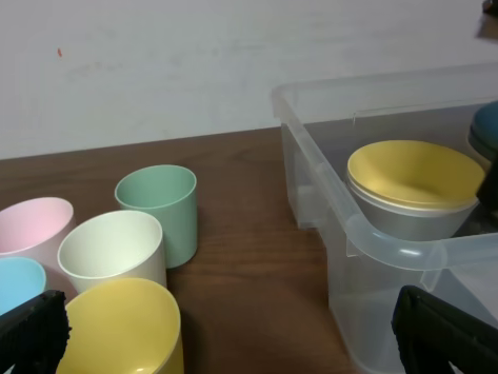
With depth held fixed, what translation aligns the gripper with the yellow cup at (123, 314)? Roughly is fine.
left by 3 inches / down by 4 inches
How far does the TCP still need to travel forward to reach the level of the yellow cup at (123, 314)? Roughly is fine.
4 inches
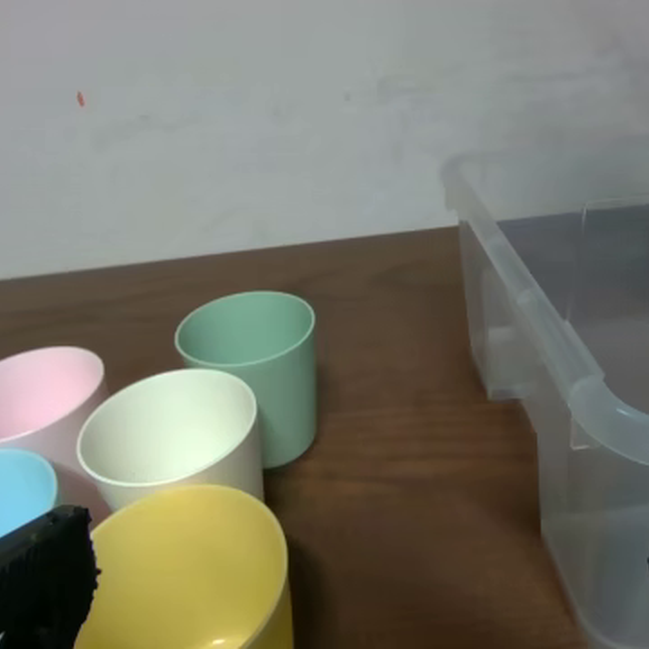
With depth held fixed, what translation aligns the gripper with the yellow cup at (190, 547)? Roughly is fine.
left by 3 inches / down by 4 inches
How far does the TCP still need to travel forward to reach the level of the yellow cup at (190, 547)? Roughly is fine.
4 inches
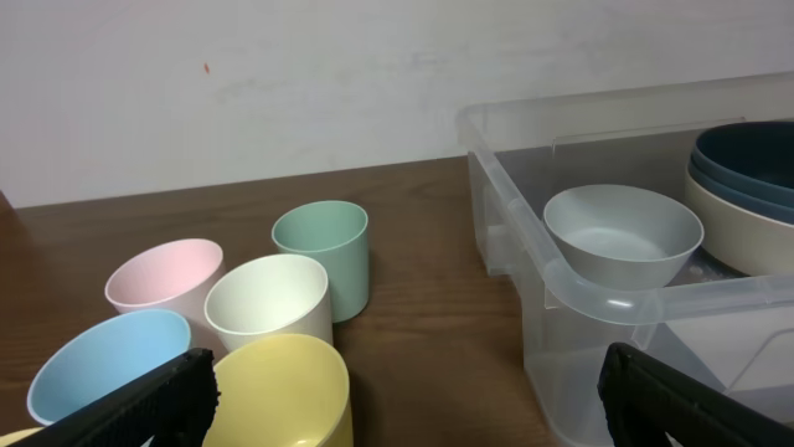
With depth held fixed, what translation aligns the gripper with the yellow cup at (282, 376)? Roughly is fine.
left by 3 inches / down by 4 inches
How far does the TCP still need to travel forward to reach the level of the bowl at (627, 234)? Roughly is fine.
10 inches
